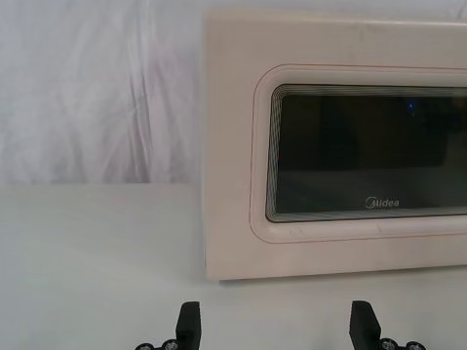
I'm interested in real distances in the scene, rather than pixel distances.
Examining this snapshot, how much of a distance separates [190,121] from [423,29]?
43.4cm

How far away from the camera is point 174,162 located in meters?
0.690

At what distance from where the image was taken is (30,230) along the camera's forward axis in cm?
48.8

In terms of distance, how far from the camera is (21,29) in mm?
606

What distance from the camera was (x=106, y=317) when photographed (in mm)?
346

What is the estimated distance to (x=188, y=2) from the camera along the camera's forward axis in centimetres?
60.3

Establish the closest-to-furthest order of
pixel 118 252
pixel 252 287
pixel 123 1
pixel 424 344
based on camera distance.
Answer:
pixel 424 344 < pixel 252 287 < pixel 118 252 < pixel 123 1

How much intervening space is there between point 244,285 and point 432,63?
262mm

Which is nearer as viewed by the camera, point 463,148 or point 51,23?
point 463,148

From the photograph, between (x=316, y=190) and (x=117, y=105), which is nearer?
(x=316, y=190)

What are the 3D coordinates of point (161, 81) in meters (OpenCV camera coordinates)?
(-0.117, -0.153, 0.641)

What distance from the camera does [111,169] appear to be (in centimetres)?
68.6

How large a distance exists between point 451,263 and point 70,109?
594mm

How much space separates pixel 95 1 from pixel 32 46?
121 mm

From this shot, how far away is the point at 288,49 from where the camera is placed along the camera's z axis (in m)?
0.289

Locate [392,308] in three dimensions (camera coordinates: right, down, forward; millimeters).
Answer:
(147, 124, 347)

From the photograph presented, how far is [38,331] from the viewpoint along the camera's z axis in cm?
32.9
